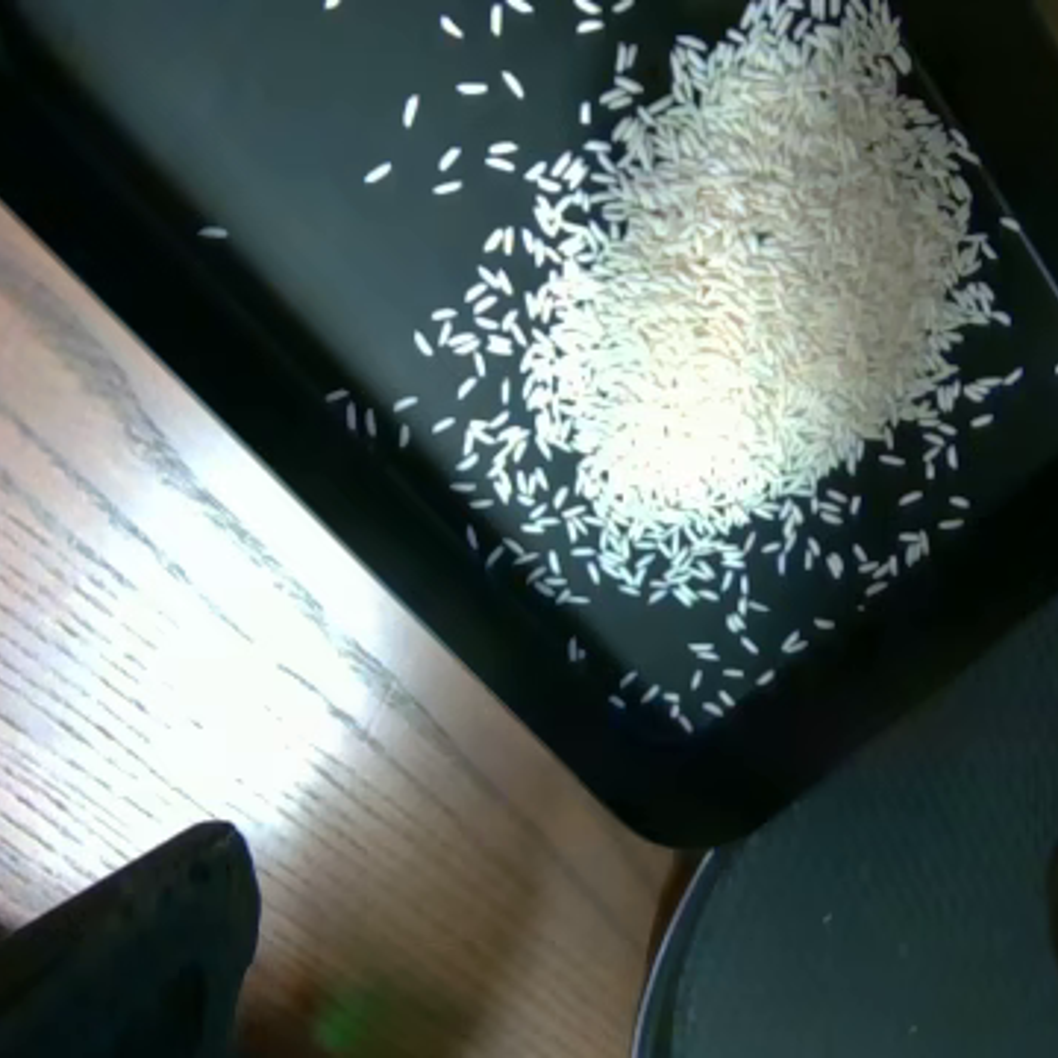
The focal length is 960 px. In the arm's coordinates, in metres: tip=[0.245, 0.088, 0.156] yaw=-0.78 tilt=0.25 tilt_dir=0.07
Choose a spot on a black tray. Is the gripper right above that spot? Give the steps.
Black tray: pixel (72, 92)
Going straight down, the gripper lands at: (555, 489)
Gap right in the image ≈ -0.106 m
Gap up in the image ≈ 0.095 m
Image right, in the arm's axes = (cos(yaw), sin(yaw)) = (cos(-0.78), sin(-0.78)) = (0.711, -0.703)
Image up, in the arm's axes = (-sin(yaw), cos(yaw)) = (0.703, 0.711)
Move = gap right × image right + gap up × image up = -0.106 × (0.711, -0.703) + 0.095 × (0.703, 0.711) = (-0.009, 0.142) m
New position = tip + move = (0.245, 0.088) + (-0.009, 0.142) = (0.236, 0.230) m
Distance to move = √((-0.009)² + 0.142²) = 0.142 m
Lined up (within 0.02 m)? 0.142 ≥ 0.02, so no
